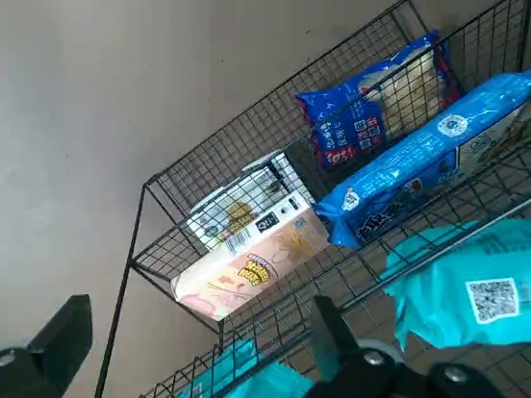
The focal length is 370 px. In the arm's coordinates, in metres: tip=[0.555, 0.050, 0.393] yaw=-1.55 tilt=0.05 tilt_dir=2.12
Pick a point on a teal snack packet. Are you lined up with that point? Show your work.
Teal snack packet: at (466, 299)
Where the gripper would land: (232, 168)
Error right in the picture ≈ 0.100 m
Error up in the picture ≈ 0.006 m (measured parallel to the ground, though from here the point appears below the landing spot)
Picture right, in the arm's axes = (cos(yaw), sin(yaw)) = (cos(-1.55), sin(-1.55)) = (0.021, -1.000)
Picture up, in the arm's axes = (-sin(yaw), cos(yaw)) = (1.000, 0.021)
Move = error right * picture right + error up * picture up = 0.100 * (0.021, -1.000) + 0.006 * (1.000, 0.021) = (0.008, -0.100) m
Goal = tip + move = (0.555, 0.050) + (0.008, -0.100) = (0.563, -0.050) m
Length of the move = sqrt(0.008^2 + (-0.100)^2) = 0.100 m
Lined up (within 0.02 m)? 0.100 >= 0.02, so no
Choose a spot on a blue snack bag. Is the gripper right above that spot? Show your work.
Blue snack bag: at (436, 158)
Where the gripper would land: (232, 168)
Error right in the picture ≈ 0.182 m
Error up in the picture ≈ 0.037 m
Picture right, in the arm's axes = (cos(yaw), sin(yaw)) = (cos(-1.55), sin(-1.55)) = (0.021, -1.000)
Picture up, in the arm's axes = (-sin(yaw), cos(yaw)) = (1.000, 0.021)
Move = error right * picture right + error up * picture up = 0.182 * (0.021, -1.000) + 0.037 * (1.000, 0.021) = (0.041, -0.181) m
Goal = tip + move = (0.555, 0.050) + (0.041, -0.181) = (0.596, -0.131) m
Length of the move = sqrt(0.041^2 + (-0.181)^2) = 0.186 m
Lined up (within 0.02 m)? 0.186 >= 0.02, so no
